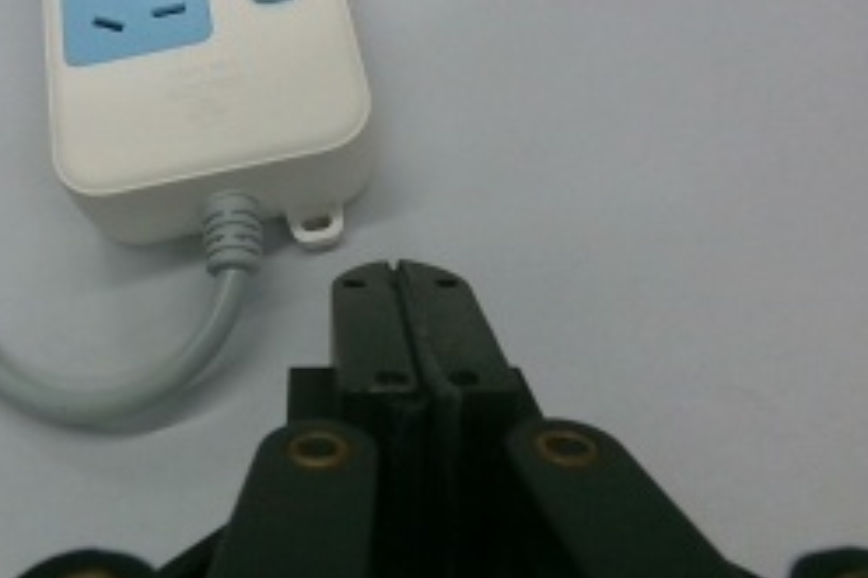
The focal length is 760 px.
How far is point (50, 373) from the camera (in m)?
0.176
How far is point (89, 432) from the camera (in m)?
0.171
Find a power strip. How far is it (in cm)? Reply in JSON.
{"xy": [204, 64], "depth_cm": 16.9}
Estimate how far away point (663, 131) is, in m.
0.189
